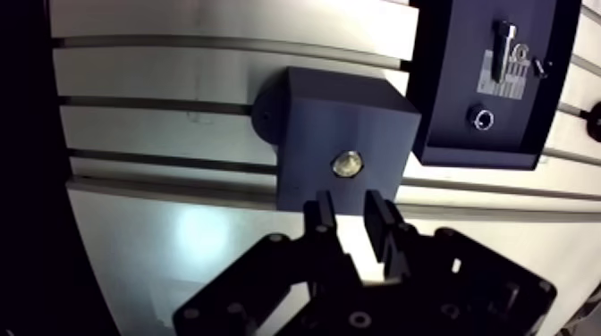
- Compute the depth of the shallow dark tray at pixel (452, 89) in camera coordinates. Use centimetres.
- About 23.7 centimetres from the camera.
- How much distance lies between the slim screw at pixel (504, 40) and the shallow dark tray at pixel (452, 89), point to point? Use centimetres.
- The distance is about 6.0 centimetres.
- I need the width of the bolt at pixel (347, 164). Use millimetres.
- It measures about 18 millimetres.
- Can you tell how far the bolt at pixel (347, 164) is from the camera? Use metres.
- Maybe 0.196 metres.
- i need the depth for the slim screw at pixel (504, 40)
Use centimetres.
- Approximately 20.7 centimetres.
